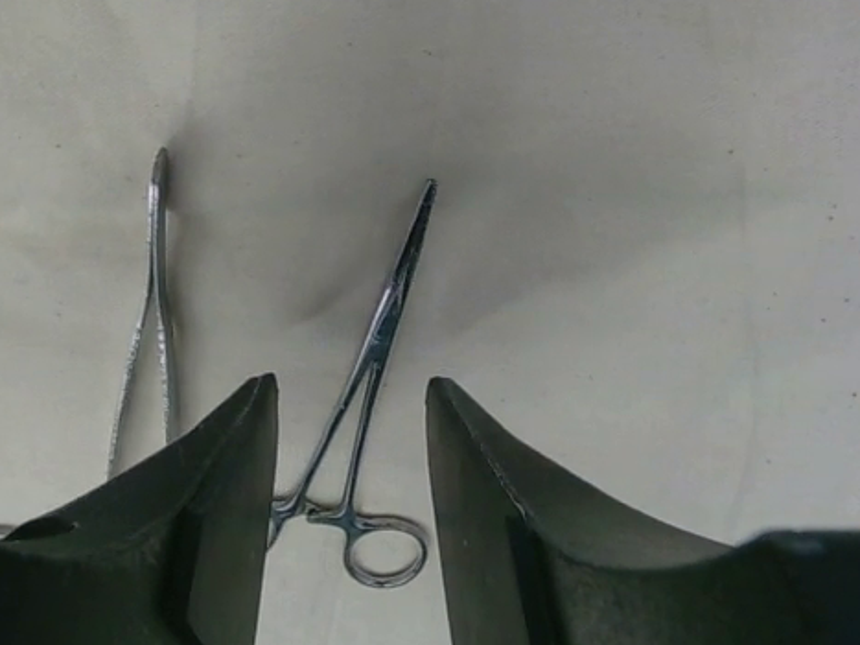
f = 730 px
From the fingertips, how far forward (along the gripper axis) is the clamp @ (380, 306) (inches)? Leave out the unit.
0.8

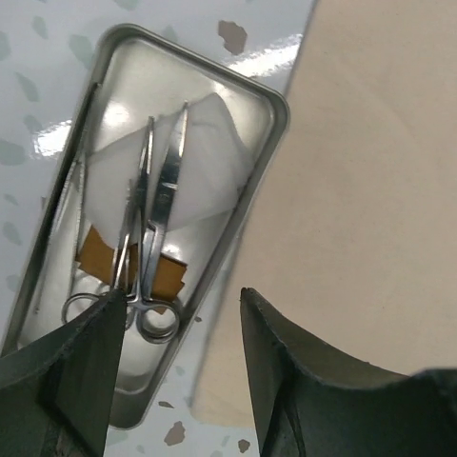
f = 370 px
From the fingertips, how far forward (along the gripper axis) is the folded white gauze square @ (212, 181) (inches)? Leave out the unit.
2.7

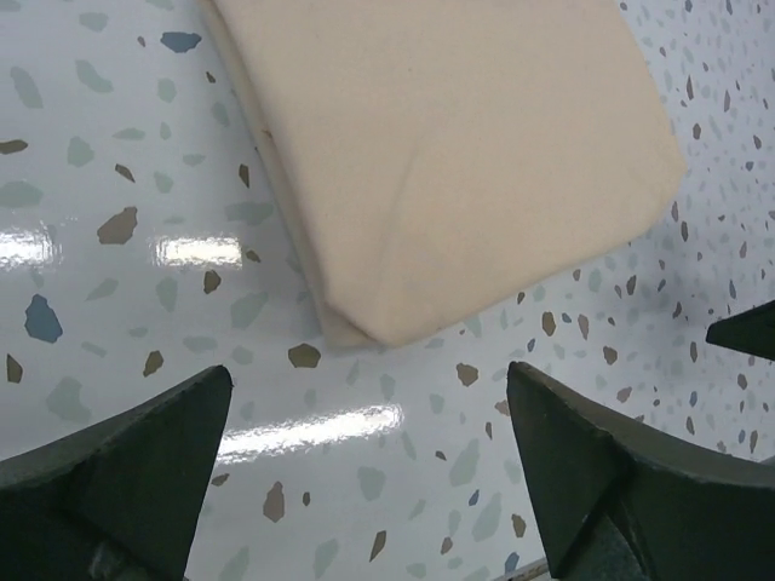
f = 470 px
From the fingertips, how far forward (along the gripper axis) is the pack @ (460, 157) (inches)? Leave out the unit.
5.7

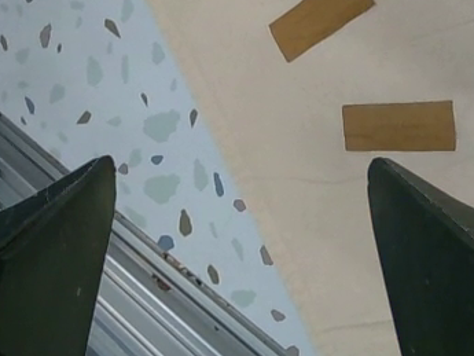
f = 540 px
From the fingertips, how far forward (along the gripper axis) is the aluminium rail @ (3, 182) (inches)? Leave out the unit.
6.8

